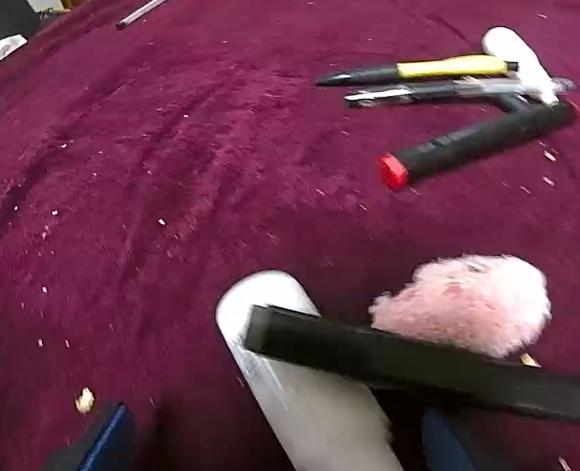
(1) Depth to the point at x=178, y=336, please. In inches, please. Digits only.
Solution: 5.9
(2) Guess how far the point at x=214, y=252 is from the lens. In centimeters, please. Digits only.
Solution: 17.4
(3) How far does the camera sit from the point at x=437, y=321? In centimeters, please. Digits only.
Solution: 12.1
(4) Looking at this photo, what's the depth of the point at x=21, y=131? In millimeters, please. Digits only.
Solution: 269
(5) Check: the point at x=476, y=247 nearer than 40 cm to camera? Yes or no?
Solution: Yes
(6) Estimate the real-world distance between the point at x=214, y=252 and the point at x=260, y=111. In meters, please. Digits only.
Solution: 0.101
